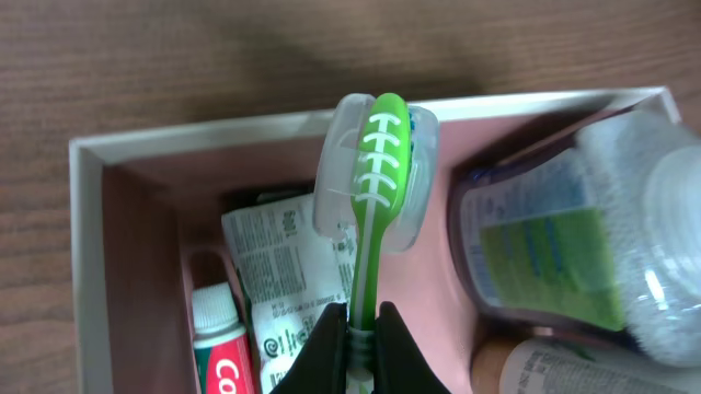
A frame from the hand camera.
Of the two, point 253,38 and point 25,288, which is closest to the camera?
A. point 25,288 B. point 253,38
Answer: A
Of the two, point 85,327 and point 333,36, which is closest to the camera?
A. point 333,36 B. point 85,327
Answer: B
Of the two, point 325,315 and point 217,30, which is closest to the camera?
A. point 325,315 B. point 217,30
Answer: A
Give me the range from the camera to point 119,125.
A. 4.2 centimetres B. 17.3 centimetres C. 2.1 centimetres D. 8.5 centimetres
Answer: B
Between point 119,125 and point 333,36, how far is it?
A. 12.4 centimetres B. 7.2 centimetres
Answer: A
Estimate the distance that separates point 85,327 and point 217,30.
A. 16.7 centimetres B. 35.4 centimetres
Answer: A
